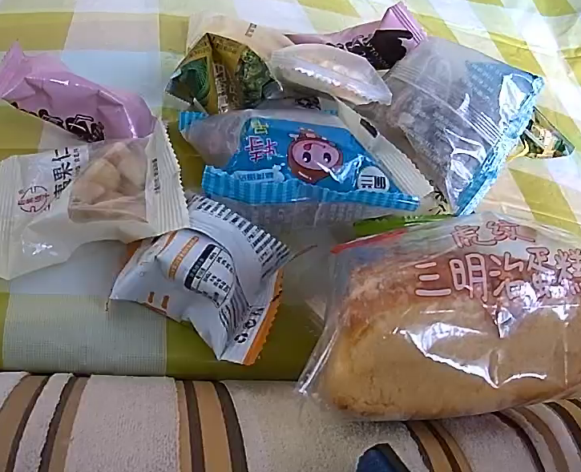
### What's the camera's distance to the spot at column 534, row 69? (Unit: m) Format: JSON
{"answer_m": 0.467}

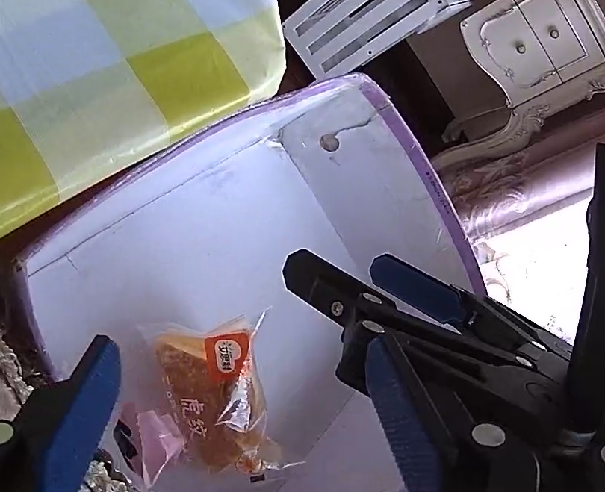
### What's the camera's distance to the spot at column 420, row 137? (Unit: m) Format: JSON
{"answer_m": 1.631}

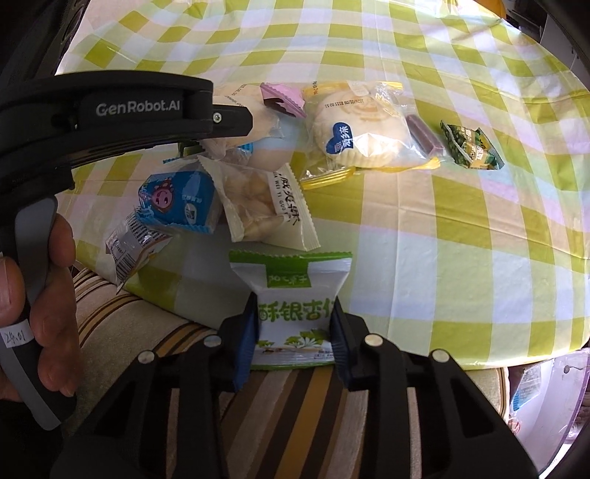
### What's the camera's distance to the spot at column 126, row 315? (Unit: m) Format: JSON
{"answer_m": 0.122}

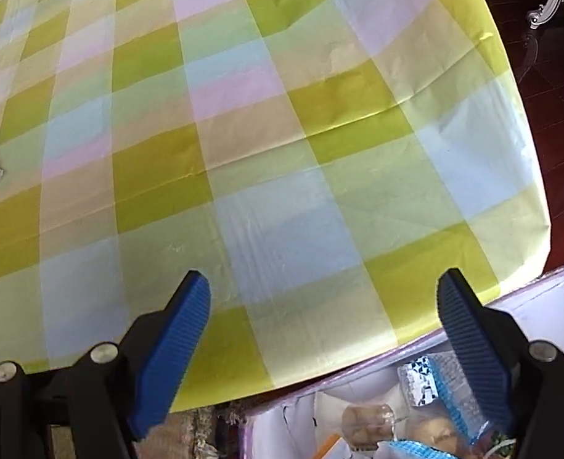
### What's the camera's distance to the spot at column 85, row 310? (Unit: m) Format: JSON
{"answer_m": 0.174}

